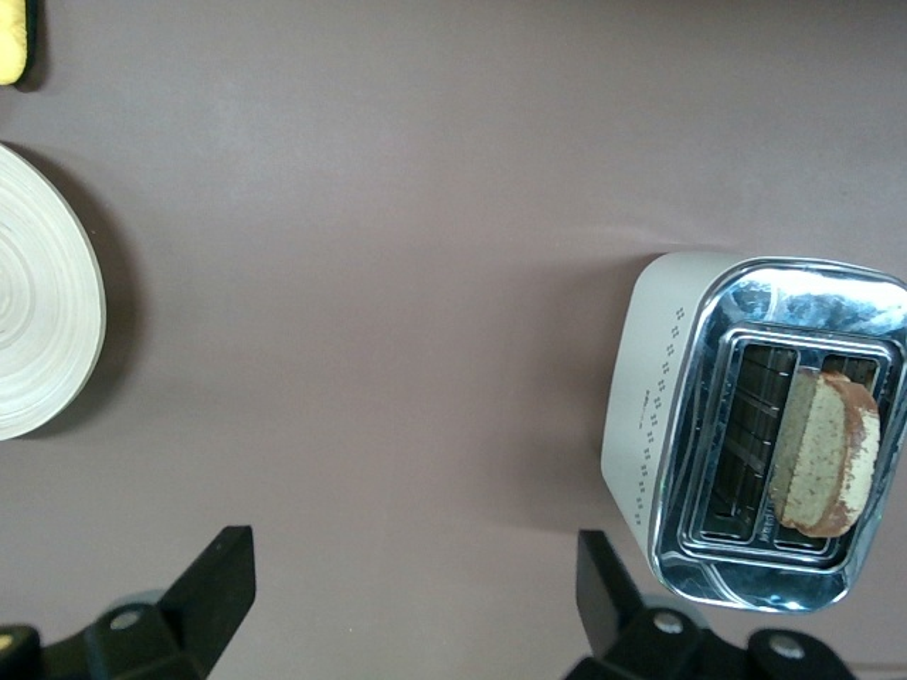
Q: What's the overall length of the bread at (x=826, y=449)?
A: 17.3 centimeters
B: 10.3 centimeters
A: B
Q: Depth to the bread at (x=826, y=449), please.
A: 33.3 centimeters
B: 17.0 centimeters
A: A
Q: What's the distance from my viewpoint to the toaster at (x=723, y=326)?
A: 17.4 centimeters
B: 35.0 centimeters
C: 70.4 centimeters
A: B
